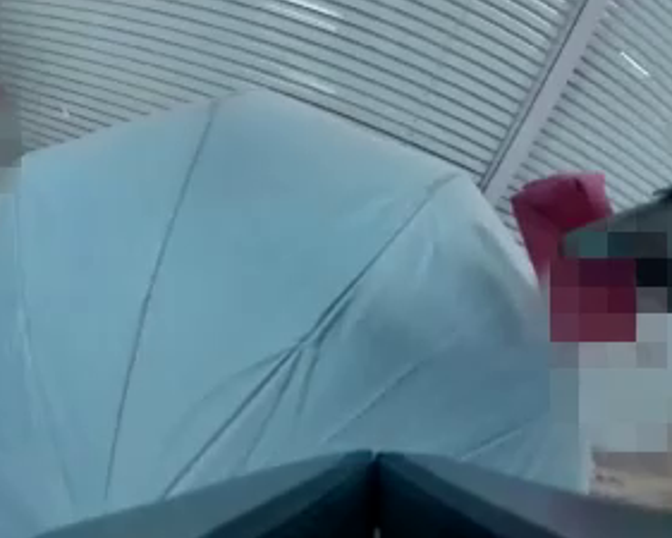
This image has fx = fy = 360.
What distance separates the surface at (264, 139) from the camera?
Approximately 0.323 m
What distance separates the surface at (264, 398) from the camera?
Approximately 0.227 m
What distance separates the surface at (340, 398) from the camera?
Approximately 0.238 m
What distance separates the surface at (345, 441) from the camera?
Approximately 0.226 m
